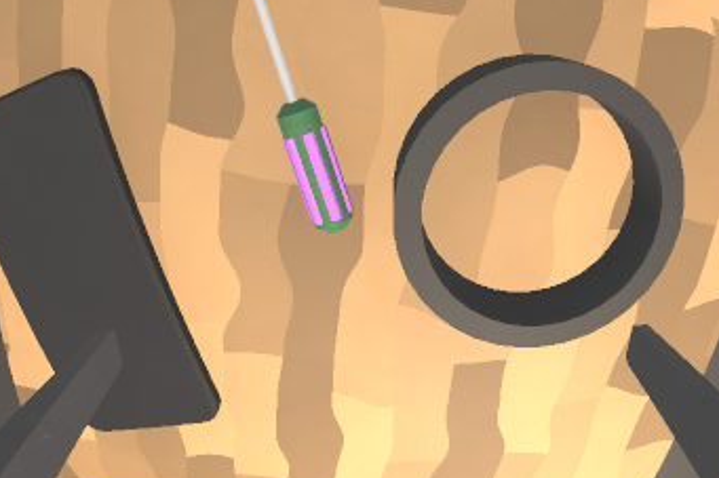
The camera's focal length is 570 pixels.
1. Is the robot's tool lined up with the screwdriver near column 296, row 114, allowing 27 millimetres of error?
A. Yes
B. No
B.
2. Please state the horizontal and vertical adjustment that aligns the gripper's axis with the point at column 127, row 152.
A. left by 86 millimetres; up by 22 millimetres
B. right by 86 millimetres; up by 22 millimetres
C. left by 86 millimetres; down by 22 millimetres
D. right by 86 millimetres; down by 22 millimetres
A.
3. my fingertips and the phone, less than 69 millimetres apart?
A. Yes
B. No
B.
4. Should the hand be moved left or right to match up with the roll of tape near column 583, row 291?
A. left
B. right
B.
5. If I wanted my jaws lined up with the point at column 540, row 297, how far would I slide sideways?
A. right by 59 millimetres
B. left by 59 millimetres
A.
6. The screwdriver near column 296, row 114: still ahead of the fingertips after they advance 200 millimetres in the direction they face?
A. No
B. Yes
A.
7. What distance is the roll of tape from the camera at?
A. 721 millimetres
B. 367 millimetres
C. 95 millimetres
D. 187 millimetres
D.
